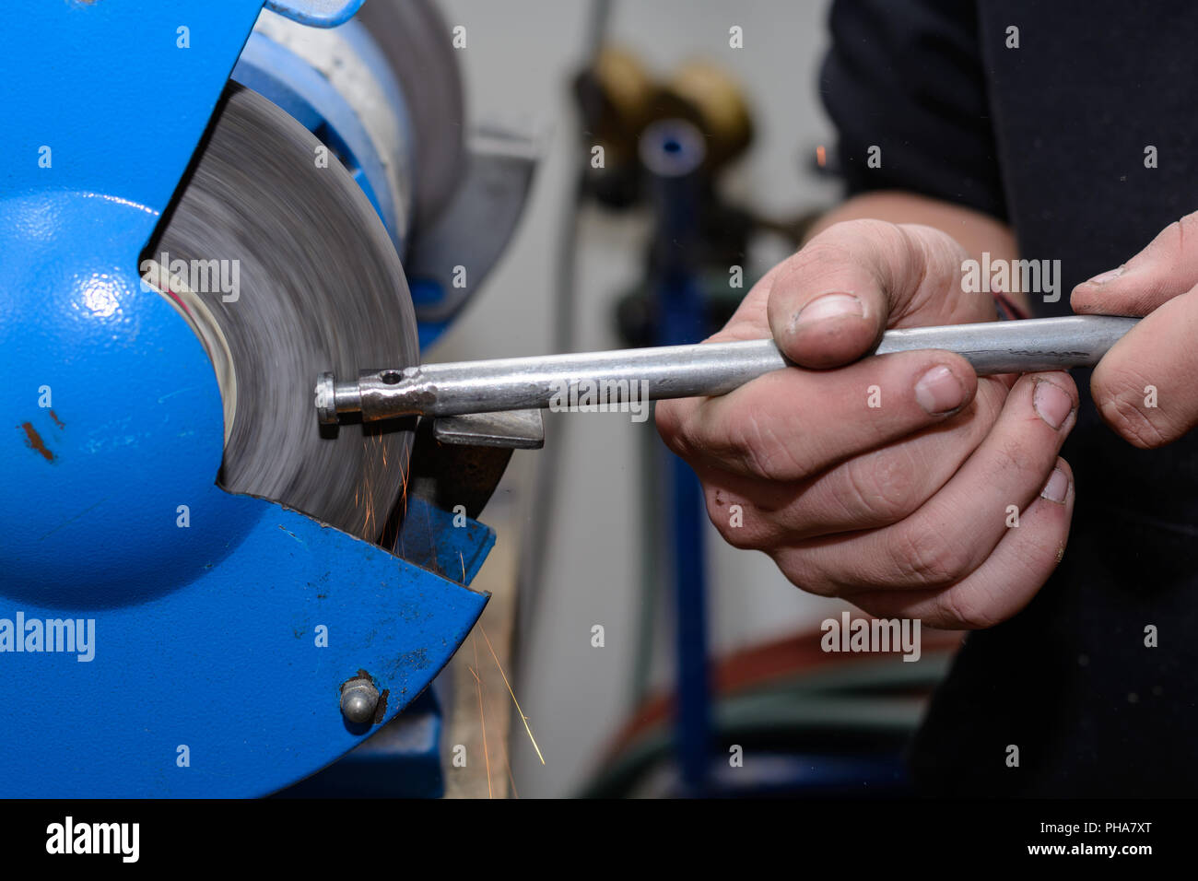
| the metal shaft @ (x=687, y=370) len | 22.0cm |
| width of the metal shaft @ (x=687, y=370) | 1.3cm |
